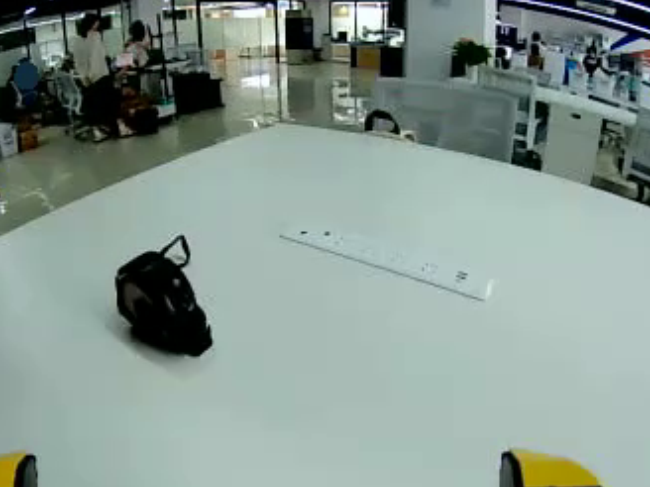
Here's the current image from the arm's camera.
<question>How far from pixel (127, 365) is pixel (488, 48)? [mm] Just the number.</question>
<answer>3621</answer>
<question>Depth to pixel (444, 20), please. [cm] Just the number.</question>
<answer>471.9</answer>
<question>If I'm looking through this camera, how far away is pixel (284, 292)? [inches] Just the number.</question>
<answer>18.6</answer>
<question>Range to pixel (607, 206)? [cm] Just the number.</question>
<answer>76.2</answer>
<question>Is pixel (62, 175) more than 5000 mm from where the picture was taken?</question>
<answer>nope</answer>
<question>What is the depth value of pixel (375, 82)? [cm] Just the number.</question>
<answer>117.8</answer>
